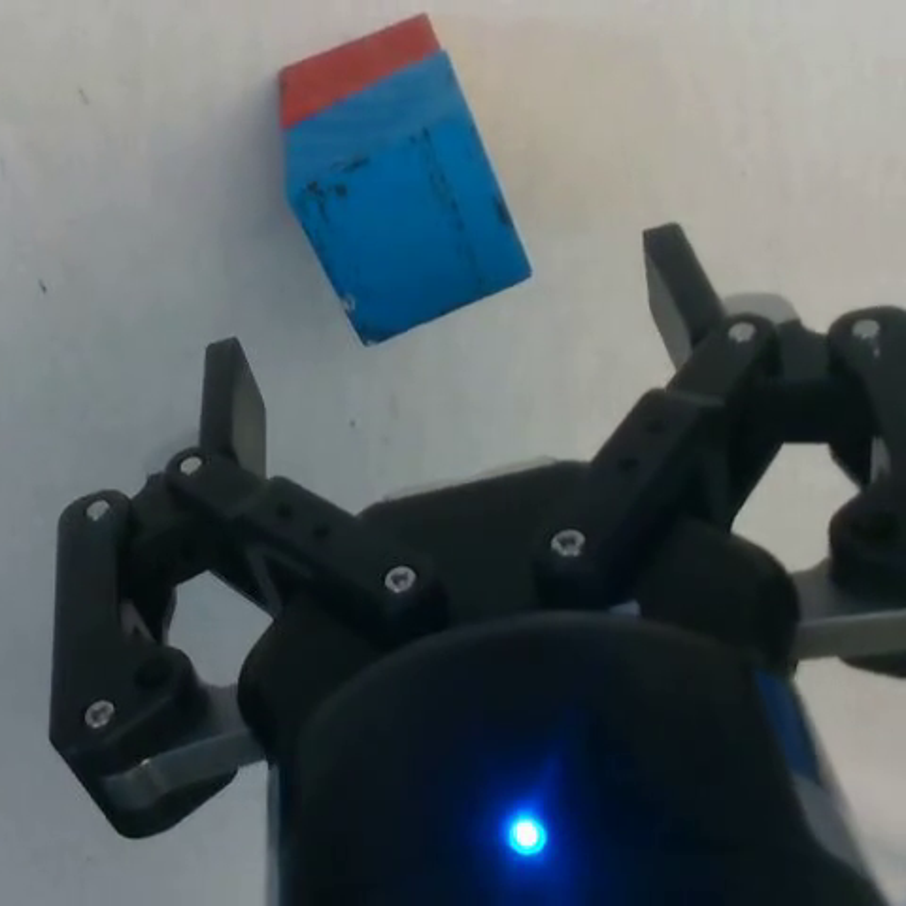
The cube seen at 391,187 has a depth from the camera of 287 mm.
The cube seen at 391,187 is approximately 49 mm in width.
